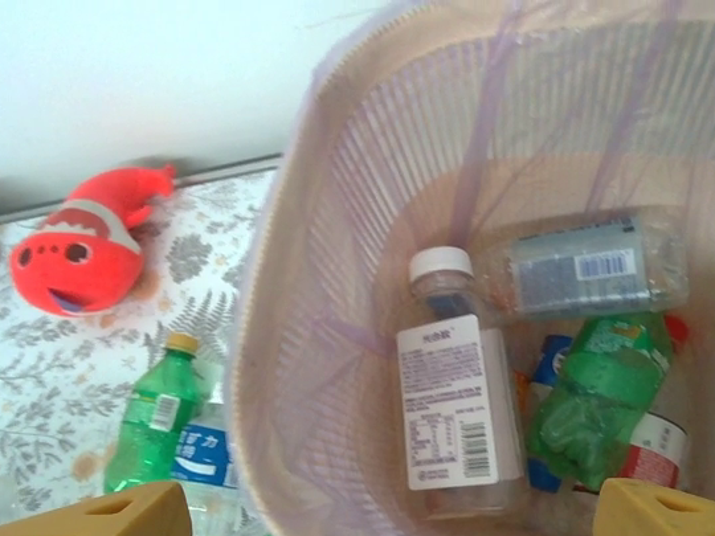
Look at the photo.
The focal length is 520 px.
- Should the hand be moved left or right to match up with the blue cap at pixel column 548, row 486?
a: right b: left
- a
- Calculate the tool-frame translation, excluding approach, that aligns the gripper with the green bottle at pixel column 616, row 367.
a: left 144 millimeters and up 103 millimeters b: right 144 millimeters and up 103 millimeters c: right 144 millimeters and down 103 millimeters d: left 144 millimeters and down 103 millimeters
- c
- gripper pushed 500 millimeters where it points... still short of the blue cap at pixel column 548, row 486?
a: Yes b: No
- b
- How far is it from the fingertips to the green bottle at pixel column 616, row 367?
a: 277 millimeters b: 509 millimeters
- a
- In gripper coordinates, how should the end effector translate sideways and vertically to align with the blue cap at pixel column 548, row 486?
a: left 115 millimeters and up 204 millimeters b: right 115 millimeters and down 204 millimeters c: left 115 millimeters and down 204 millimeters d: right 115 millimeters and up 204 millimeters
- b
